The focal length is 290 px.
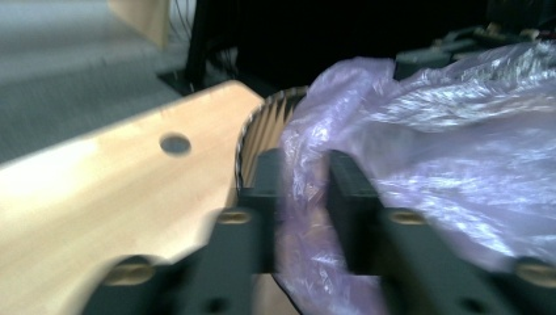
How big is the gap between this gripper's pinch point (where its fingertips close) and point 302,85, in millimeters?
1376

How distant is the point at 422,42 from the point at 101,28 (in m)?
1.90

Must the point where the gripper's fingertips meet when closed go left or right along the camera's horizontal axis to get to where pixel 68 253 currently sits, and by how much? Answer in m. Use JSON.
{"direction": "left", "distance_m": 0.241}

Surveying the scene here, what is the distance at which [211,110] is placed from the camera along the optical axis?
56.4 cm

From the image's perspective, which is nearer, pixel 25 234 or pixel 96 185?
pixel 25 234

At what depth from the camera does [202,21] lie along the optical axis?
4.783 ft

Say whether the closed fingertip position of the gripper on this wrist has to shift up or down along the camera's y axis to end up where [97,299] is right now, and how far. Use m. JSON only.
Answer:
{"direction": "down", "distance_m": 0.018}

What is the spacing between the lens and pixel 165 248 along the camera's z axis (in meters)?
0.35

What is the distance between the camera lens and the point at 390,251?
64 mm

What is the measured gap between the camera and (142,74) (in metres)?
1.64

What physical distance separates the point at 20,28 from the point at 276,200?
7.145ft

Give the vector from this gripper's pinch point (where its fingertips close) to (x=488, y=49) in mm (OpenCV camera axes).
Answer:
(159, -94, 112)

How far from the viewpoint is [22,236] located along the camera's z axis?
0.31 m

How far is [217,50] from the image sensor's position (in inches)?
64.19

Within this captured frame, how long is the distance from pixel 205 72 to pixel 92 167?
1.41 m

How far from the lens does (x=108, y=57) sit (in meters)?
1.65

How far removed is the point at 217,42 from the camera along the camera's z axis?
1.60 meters

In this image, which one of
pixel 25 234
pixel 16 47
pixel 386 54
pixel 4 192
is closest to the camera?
pixel 25 234

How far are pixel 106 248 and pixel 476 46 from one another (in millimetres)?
424

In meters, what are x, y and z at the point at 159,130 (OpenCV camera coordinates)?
(-0.202, -0.046, 0.483)

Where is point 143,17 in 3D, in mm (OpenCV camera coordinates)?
(-887, -923, 1865)

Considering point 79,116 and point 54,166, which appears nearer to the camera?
point 54,166

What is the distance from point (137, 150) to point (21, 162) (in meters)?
0.14

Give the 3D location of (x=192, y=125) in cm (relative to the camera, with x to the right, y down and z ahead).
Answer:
(-15.6, -5.9, 51.8)

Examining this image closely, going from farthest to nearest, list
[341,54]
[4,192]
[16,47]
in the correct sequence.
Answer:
[16,47]
[341,54]
[4,192]

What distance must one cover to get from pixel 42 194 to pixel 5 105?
1226 millimetres
